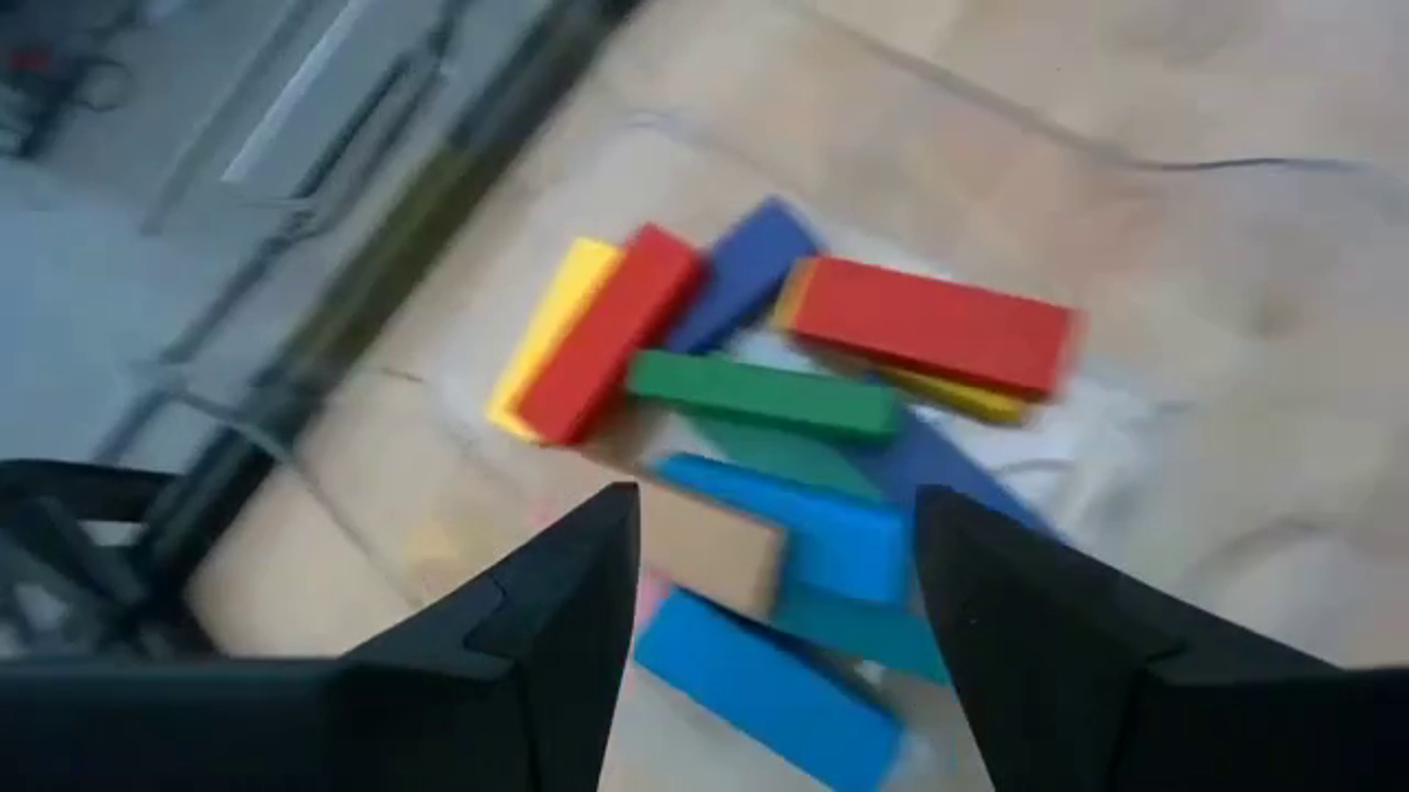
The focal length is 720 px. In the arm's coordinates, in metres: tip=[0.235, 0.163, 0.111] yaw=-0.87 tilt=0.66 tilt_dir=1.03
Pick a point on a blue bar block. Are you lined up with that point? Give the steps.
Blue bar block: at (848, 535)
Spot straight below the gripper: (829, 556)
Error right in the image ≈ 0.005 m
Error up in the image ≈ 0.005 m
Image right, in the arm's axes = (cos(yaw), sin(yaw)) = (cos(-0.87), sin(-0.87)) = (0.645, -0.764)
Image up, in the arm's axes = (-sin(yaw), cos(yaw)) = (0.764, 0.645)
Move = error right × image right + error up × image up = 0.005 × (0.645, -0.764) + 0.005 × (0.764, 0.645) = (0.007, -0.001) m
Target = tip + move = (0.235, 0.163) + (0.007, -0.001) = (0.242, 0.162) m
Length of the move = √(0.007² + (-0.001)²) = 0.007 m
Lined up (within 0.02 m)? 0.007 < 0.02, so yes
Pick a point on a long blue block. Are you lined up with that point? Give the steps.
Long blue block: at (745, 678)
Spot straight below the gripper: (829, 556)
Error right in the image ≈ -0.025 m
Error up in the image ≈ -0.031 m
Image right, in the arm's axes = (cos(yaw), sin(yaw)) = (cos(-0.87), sin(-0.87)) = (0.645, -0.764)
Image up, in the arm's axes = (-sin(yaw), cos(yaw)) = (0.764, 0.645)
Move = error right × image right + error up × image up = -0.025 × (0.645, -0.764) + (-0.031) × (0.764, 0.645) = (-0.040, -0.001) m
Target = tip + move = (0.235, 0.163) + (-0.040, -0.001) = (0.195, 0.162) m
Length of the move = √((-0.040)² + (-0.001)²) = 0.040 m
Lined up (within 0.02 m)? 0.040 ≥ 0.02, so no
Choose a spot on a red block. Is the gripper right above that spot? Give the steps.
Red block: at (624, 322)
Spot straight below the gripper: (829, 556)
Error right in the image ≈ -0.059 m
Error up in the image ≈ 0.072 m
Image right, in the arm's axes = (cos(yaw), sin(yaw)) = (cos(-0.87), sin(-0.87)) = (0.645, -0.764)
Image up, in the arm's axes = (-sin(yaw), cos(yaw)) = (0.764, 0.645)
Move = error right × image right + error up × image up = -0.059 × (0.645, -0.764) + 0.072 × (0.764, 0.645) = (0.017, 0.092) m
Target = tip + move = (0.235, 0.163) + (0.017, 0.092) = (0.252, 0.255) m
Length of the move = √(0.017² + 0.092²) = 0.094 m
Lined up (within 0.02 m)? 0.094 ≥ 0.02, so no
